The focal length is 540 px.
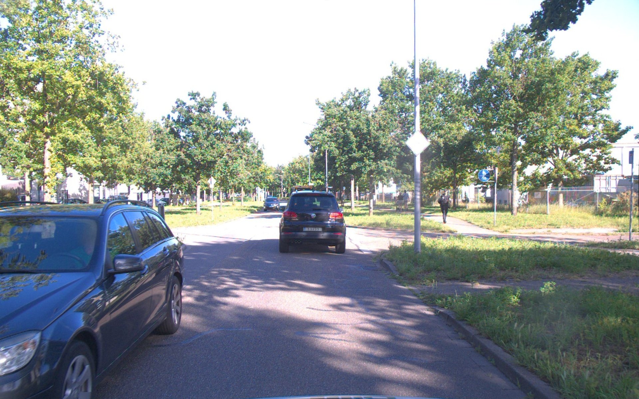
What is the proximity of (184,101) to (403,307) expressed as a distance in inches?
1441

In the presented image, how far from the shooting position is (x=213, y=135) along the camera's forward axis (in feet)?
144

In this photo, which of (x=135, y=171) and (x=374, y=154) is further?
(x=135, y=171)

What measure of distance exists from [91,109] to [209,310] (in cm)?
1197

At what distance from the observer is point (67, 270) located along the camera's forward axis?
4.15 metres

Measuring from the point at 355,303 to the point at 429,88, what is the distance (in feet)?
153

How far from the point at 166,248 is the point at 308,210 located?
316 inches

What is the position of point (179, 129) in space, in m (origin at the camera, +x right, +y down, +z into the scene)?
(-11.03, -4.86, 40.84)

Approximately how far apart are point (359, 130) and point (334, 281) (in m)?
24.4

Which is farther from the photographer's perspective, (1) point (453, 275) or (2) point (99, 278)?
(1) point (453, 275)

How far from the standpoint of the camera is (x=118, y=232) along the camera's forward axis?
5524mm

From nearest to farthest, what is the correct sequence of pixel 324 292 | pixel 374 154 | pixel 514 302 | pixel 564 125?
1. pixel 514 302
2. pixel 324 292
3. pixel 564 125
4. pixel 374 154

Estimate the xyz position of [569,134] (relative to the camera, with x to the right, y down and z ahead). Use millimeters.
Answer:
(15135, -3665, 33173)

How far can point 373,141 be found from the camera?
110 ft

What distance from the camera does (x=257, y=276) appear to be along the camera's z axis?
34.0ft

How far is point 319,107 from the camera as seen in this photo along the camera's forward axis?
4690cm

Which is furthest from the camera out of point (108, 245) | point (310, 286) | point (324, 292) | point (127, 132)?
point (127, 132)

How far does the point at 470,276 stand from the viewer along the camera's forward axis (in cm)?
957

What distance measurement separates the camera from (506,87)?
2915cm

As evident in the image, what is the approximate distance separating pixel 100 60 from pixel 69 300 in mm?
13768

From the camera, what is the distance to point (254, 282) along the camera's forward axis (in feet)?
31.8

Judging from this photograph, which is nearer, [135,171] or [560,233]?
[560,233]

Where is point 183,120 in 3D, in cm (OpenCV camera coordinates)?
(-1096, -562, 4163)
